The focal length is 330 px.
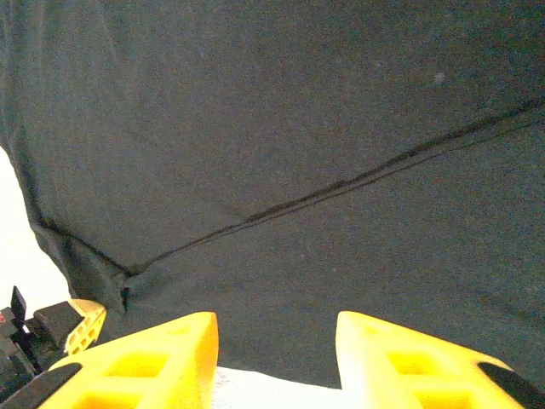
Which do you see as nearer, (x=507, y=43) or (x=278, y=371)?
(x=507, y=43)

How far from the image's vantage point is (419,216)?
15.9 centimetres

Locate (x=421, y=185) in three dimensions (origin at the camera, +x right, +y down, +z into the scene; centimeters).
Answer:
(6.7, -0.8, 15.3)

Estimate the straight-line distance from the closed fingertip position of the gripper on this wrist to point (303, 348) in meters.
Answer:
0.171

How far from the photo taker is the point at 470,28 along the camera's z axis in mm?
122

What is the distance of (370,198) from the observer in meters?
0.170

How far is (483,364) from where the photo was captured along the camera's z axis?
0.205 feet

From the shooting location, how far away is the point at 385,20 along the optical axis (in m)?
0.137

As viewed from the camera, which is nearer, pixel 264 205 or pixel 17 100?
pixel 264 205

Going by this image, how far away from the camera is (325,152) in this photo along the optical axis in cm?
17.7

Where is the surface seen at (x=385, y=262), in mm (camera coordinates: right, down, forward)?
(59, 33, 179)

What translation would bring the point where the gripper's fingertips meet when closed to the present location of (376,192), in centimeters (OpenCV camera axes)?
(5.0, -4.0, 7.4)

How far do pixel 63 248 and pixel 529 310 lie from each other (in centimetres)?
53.3

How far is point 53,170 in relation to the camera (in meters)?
0.417

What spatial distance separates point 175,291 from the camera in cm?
33.5

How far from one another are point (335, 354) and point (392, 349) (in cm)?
17.5

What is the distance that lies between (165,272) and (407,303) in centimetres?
23.8

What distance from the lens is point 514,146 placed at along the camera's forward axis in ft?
0.415

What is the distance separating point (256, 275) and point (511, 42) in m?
0.198

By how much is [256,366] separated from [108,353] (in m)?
0.254

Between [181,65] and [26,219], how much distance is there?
53.3 centimetres

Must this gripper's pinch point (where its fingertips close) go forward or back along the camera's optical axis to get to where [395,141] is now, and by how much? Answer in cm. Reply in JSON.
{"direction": "forward", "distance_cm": 5.9}

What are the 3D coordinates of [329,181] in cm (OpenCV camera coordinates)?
(2.9, -1.1, 18.2)

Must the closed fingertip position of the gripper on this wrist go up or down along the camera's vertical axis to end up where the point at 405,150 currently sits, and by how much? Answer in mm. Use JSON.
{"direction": "up", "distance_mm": 59}

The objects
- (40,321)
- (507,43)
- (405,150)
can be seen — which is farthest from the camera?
(40,321)

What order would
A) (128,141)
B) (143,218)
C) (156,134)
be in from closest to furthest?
(156,134) < (128,141) < (143,218)
